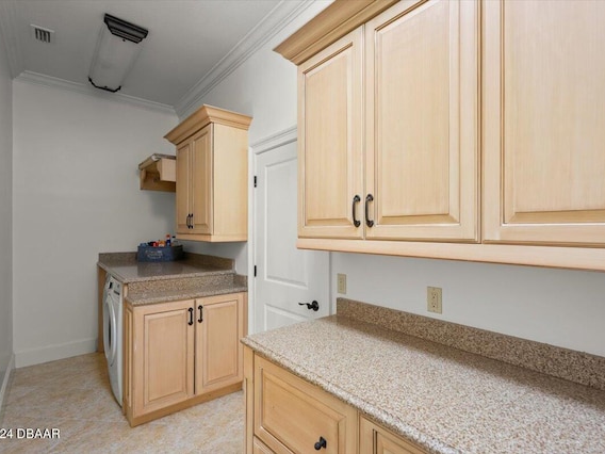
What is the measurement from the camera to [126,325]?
91.6 inches

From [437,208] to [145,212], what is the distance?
12.5 ft

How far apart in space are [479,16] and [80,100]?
4066 mm

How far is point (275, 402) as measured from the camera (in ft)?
4.24

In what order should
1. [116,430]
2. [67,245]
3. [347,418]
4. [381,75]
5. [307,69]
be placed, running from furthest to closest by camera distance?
1. [67,245]
2. [116,430]
3. [307,69]
4. [381,75]
5. [347,418]

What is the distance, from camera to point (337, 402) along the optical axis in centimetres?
102

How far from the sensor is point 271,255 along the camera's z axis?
251 centimetres

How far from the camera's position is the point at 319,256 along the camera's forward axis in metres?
2.03

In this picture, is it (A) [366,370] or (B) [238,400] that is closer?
(A) [366,370]

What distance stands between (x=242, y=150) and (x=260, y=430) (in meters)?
2.02

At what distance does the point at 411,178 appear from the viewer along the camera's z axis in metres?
1.13

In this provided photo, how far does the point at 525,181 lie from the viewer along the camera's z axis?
0.84 metres

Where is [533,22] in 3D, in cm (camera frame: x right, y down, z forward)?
(60, -53, 82)

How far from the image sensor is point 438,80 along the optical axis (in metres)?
1.04

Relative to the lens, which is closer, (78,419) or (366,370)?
(366,370)

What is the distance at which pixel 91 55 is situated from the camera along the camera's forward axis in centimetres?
299

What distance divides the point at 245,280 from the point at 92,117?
2.66m

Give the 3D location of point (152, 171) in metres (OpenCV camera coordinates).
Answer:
(-1.72, -0.64, 3.81)

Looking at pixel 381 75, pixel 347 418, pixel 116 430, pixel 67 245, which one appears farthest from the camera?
pixel 67 245

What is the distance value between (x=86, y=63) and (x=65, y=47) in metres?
0.27

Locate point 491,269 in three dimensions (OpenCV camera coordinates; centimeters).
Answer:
(73, 16, 122)

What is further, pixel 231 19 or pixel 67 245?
pixel 67 245

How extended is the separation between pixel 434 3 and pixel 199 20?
2.01 metres
